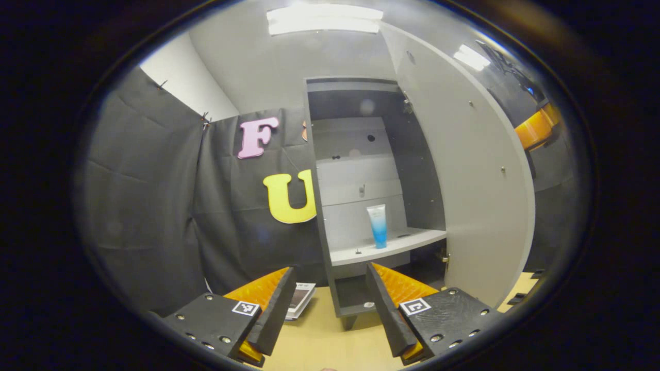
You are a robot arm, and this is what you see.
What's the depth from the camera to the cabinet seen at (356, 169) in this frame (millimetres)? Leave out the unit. 759
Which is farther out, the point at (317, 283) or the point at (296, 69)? point at (296, 69)
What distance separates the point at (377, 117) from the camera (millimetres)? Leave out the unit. 826
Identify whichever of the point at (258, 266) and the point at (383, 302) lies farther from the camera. point at (258, 266)
